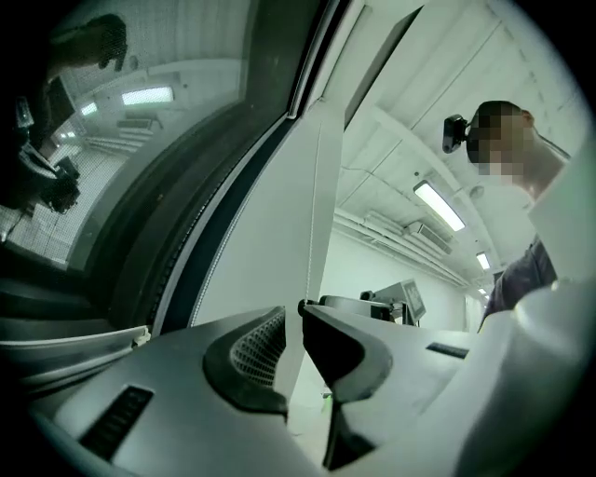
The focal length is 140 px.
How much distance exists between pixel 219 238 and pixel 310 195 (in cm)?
27.4

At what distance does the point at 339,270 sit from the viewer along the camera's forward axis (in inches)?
91.06

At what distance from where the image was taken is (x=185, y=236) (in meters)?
0.21

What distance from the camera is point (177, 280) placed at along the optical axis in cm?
19.8

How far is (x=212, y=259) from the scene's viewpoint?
0.26m

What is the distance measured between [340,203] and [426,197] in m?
1.31

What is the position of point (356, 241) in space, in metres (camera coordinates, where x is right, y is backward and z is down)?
(1.114, -2.576, 0.074)

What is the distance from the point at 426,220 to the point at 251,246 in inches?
118.72

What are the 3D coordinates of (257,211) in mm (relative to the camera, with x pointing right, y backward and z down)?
(-100, -336, -67)

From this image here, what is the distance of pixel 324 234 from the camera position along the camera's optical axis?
36.4 centimetres

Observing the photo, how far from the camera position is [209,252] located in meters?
0.26

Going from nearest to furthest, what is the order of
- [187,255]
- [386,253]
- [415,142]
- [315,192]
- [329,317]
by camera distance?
[329,317]
[187,255]
[315,192]
[415,142]
[386,253]

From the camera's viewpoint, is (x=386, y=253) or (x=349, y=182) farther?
(x=386, y=253)

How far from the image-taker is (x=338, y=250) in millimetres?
2438

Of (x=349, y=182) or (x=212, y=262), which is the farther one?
(x=349, y=182)

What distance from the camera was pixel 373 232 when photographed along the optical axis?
2253 millimetres

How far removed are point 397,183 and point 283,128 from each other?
75.70 inches

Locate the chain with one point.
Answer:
(315,183)
